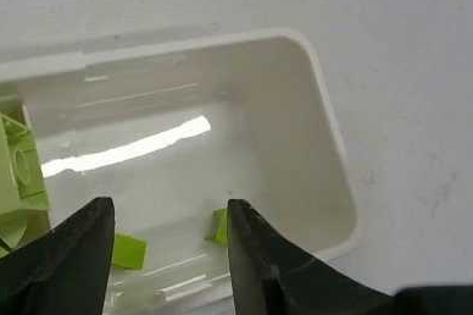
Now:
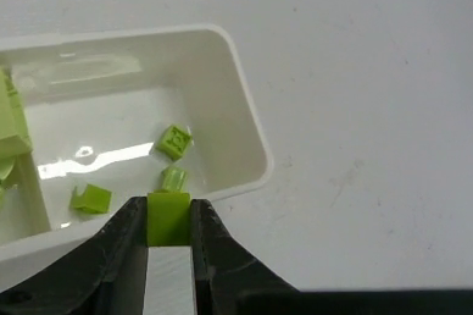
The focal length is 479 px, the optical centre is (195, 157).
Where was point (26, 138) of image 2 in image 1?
[38, 197]
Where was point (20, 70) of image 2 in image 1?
[34, 97]
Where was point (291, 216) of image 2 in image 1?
[377, 263]
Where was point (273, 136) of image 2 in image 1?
[357, 160]
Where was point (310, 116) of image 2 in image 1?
[403, 133]
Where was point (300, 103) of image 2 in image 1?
[391, 116]
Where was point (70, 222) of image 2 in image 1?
hidden
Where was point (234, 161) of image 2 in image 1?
[311, 206]
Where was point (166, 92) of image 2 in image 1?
[224, 109]
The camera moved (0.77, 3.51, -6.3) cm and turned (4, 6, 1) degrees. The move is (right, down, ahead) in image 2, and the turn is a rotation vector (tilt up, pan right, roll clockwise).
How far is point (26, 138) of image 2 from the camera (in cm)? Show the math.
Match in image 1: (38, 197)
Lens distortion: small
With the camera's turn undone = (38, 197) rotated by (-4, -6, -1) degrees = (-20, 237)
Parallax in y = 237 - 138 = 99 px
Pixels from centre = 237 - 157 = 80 px
Depth = (focal length * move down - pixels from centre * move ahead) / parallax = (479 * 3.51 - 80 * (-6.3)) / 99 = (1681.29 - (-504)) / 99 = 2185.29 / 99 = 22.1 cm
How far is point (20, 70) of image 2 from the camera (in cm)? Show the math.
Match in image 1: (34, 97)
Lens distortion: small
With the camera's turn undone = (34, 97) rotated by (-4, -6, -1) degrees = (-24, 132)
Parallax in y = 132 - 70 = 62 px
Pixels from centre = 132 - 157 = -25 px
Depth = (focal length * move down - pixels from centre * move ahead) / parallax = (479 * 3.51 - (-25) * (-6.3)) / 62 = (1681.29 - 157.5) / 62 = 1523.79 / 62 = 24.6 cm
